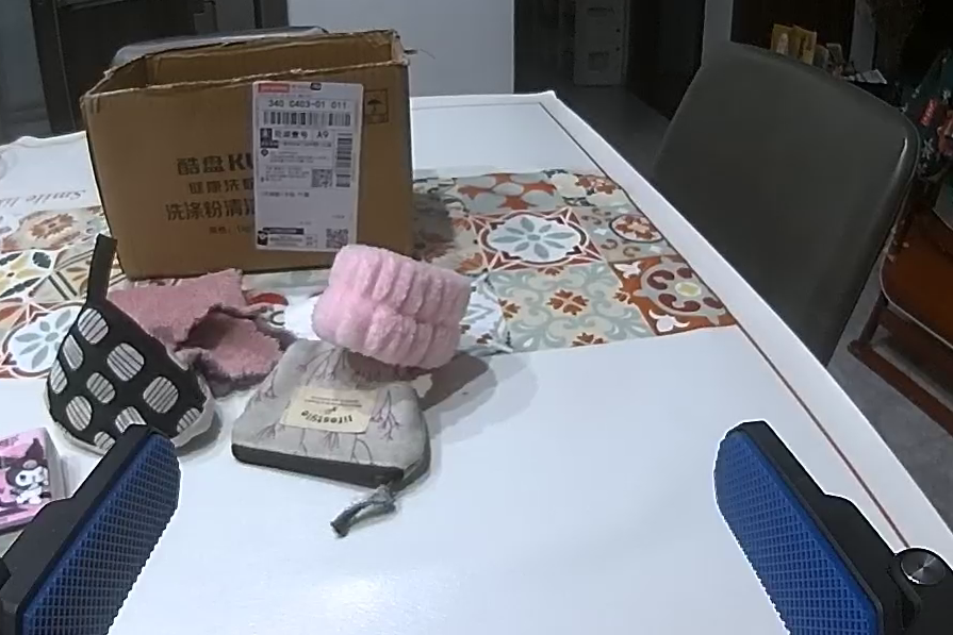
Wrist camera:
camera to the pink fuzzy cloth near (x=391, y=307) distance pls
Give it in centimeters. 31.1 cm
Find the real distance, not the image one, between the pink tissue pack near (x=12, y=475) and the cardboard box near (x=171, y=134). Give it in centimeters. 24.8 cm
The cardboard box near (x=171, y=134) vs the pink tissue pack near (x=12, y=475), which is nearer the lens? the pink tissue pack
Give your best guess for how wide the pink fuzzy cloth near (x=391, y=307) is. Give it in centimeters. 7.1 cm
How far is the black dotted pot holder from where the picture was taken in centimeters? 29.1 cm
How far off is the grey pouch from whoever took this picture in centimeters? 31.7 cm
